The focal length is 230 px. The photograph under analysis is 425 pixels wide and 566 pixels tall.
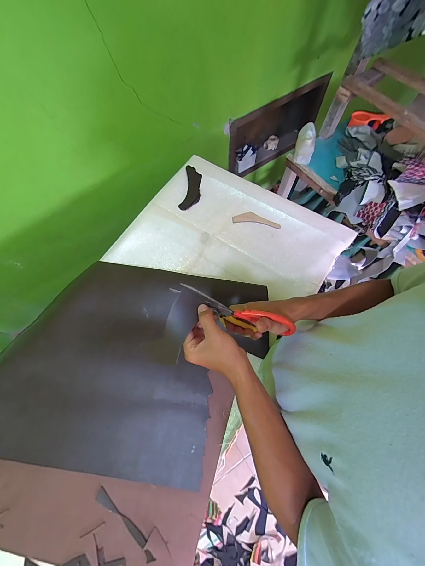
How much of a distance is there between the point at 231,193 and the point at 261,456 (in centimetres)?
70.4

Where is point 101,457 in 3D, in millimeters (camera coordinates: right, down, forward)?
(-249, 395, 513)

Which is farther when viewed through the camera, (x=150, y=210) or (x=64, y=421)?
(x=150, y=210)

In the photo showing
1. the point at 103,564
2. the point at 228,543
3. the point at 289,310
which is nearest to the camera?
the point at 289,310

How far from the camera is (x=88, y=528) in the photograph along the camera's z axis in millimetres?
470

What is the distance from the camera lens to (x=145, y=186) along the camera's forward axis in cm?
109.1

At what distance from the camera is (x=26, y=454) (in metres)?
0.520

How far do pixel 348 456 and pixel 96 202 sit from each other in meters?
1.182

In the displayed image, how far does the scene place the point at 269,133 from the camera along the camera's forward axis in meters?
1.433

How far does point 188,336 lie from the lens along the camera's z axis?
34.9cm

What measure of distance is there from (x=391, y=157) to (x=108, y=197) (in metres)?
1.178

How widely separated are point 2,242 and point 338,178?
4.561ft

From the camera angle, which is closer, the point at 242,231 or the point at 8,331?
the point at 242,231

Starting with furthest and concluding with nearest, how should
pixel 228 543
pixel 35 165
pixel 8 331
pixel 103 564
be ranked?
1. pixel 8 331
2. pixel 228 543
3. pixel 35 165
4. pixel 103 564

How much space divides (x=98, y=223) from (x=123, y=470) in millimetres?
1005

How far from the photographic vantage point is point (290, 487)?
0.964 feet

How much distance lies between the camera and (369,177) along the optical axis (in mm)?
847

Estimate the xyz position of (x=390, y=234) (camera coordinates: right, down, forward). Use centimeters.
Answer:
(63.6, -17.3, 81.4)

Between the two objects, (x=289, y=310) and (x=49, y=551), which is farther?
(x=49, y=551)

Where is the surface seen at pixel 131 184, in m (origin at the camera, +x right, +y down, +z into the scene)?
(-0.375, -0.453, 1.051)

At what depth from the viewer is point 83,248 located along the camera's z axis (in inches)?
45.62

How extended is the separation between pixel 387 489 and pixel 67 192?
117.5 centimetres

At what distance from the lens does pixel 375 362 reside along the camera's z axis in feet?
0.768
